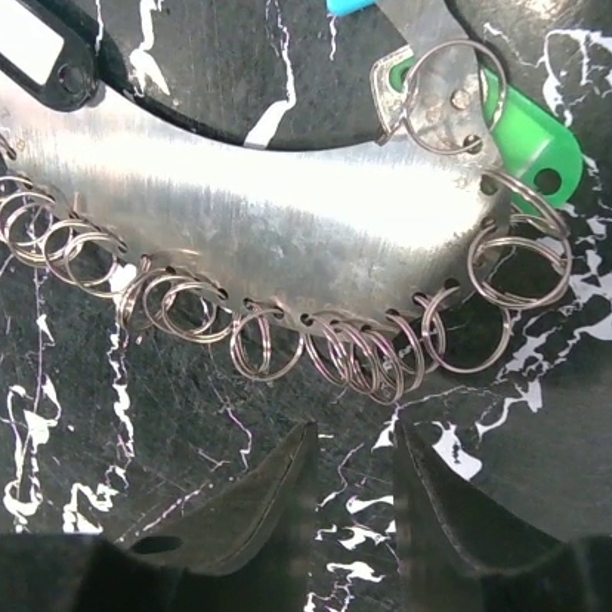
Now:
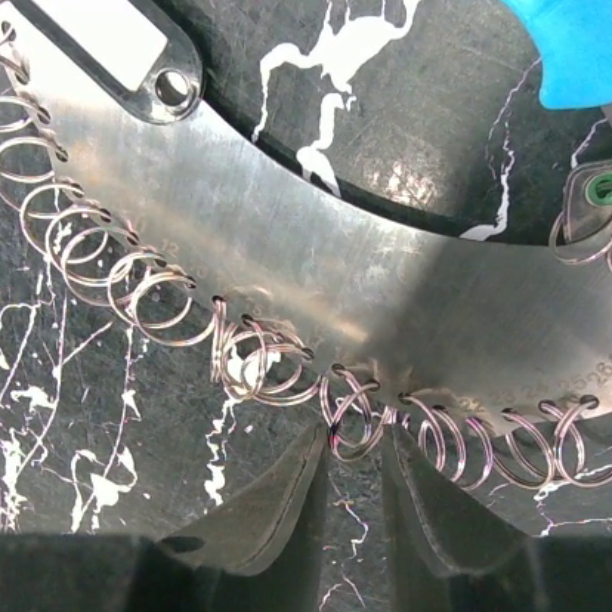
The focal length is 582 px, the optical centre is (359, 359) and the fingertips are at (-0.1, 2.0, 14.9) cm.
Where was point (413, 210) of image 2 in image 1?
[224, 96]
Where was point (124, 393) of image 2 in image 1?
[38, 319]
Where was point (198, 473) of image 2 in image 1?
[107, 396]
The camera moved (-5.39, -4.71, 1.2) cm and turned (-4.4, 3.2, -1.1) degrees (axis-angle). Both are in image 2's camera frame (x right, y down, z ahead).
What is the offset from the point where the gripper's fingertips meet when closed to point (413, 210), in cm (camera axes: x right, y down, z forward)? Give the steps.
Match in image 1: (224, 96)
Lens distortion: small
Without the rotation = (224, 96) rotated by (4.4, -3.2, 1.1) degrees = (189, 33)
Disparity in x = 189 - 413 = -224 px
Pixels from centre = 189 - 359 = -170 px
Depth = (focal length · move right - pixels from centre · move ahead) / disparity = (582 · (-5.39) - (-170) · 1.2) / (-224) = (-3136.98 - (-204)) / (-224) = -2932.98 / (-224) = 13.1 cm
Right of the camera = (x - centre x) · depth / focal length = (413 - 359) · 13.1 / 582 = 1.2 cm
Down from the camera = (y - centre y) · depth / focal length = (210 - 359) · 13.1 / 582 = -3.4 cm
From the fingertips = (right, down, depth) - fingertips = (1.2, -3.4, 13.1) - (-0.1, 2.0, 14.9) = (1.3, -5.4, -1.8) cm
Between the fingers? no
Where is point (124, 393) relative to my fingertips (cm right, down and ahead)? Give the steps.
Match in image 1: (38, 319)
Lens distortion: small
Without the rotation = (38, 319) rotated by (4.4, -3.2, 1.1) degrees = (-8, 265)
Disparity in x = -8 - 124 = -132 px
Pixels from centre = -8 - 359 = -367 px
Depth = (focal length · move right - pixels from centre · move ahead) / disparity = (582 · (-5.39) - (-367) · 1.2) / (-132) = (-3136.98 - (-440.4)) / (-132) = -2696.58 / (-132) = 20.4 cm
Right of the camera = (x - centre x) · depth / focal length = (124 - 359) · 20.4 / 582 = -8.2 cm
Down from the camera = (y - centre y) · depth / focal length = (393 - 359) · 20.4 / 582 = 1.2 cm
From the fingertips = (right, down, depth) - fingertips = (-8.2, 1.2, 20.4) - (-0.1, 2.0, 14.9) = (-8.1, -0.8, 5.5) cm
Between the fingers? no
